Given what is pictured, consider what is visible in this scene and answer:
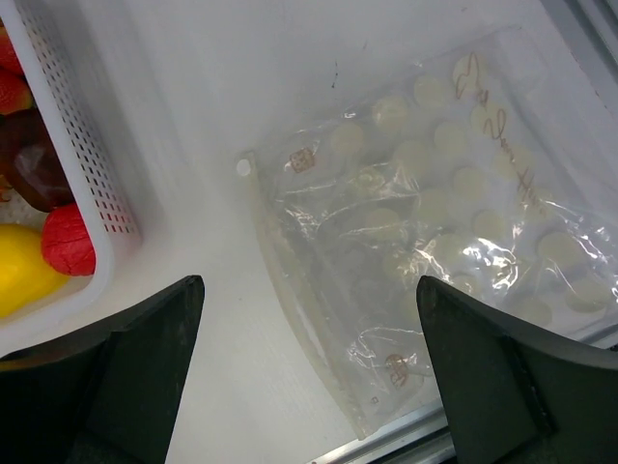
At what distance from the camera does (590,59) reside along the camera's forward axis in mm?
312

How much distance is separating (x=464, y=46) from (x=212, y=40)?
229 millimetres

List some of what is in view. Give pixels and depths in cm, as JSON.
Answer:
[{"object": "rail", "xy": [406, 440], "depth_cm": 35.4}]

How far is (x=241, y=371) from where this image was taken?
0.372 m

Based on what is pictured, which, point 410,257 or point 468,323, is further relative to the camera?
point 410,257

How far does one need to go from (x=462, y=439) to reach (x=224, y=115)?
1.077ft

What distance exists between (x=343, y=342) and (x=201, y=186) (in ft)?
0.661

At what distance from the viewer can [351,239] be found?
1.139ft

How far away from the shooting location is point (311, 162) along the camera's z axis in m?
0.348

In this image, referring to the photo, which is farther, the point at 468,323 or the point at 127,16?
the point at 127,16

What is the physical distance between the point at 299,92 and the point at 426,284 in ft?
0.843

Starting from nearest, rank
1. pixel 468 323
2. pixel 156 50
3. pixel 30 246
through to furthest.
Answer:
pixel 468 323, pixel 30 246, pixel 156 50

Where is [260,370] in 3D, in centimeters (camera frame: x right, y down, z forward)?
(-5.2, 13.1, 36.9)

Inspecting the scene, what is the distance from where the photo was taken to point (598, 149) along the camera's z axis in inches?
12.33

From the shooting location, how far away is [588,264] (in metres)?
0.319

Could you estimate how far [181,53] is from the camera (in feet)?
1.178

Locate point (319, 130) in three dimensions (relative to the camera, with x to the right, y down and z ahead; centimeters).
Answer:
(0.6, -9.7, 34.5)

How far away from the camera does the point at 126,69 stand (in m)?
0.366
